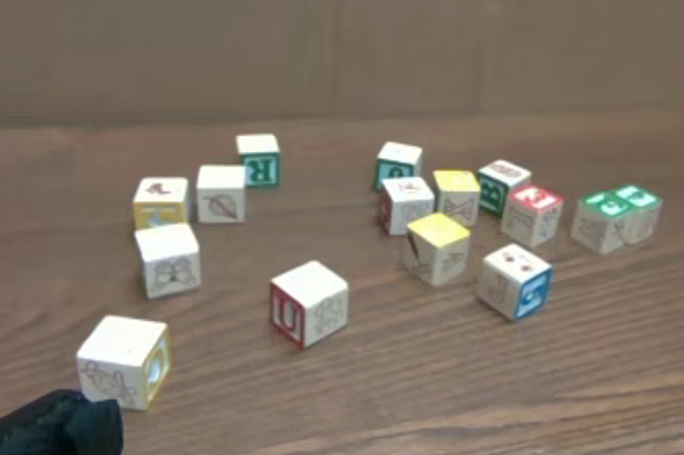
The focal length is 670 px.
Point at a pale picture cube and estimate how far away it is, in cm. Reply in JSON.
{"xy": [122, 359], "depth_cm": 29.7}
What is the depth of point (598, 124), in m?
0.698
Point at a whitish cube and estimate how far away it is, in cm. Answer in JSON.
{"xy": [219, 186], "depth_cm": 44.4}
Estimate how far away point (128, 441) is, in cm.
29.6
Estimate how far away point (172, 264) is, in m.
0.376
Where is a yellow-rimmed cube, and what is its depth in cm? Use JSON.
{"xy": [437, 241], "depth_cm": 41.0}
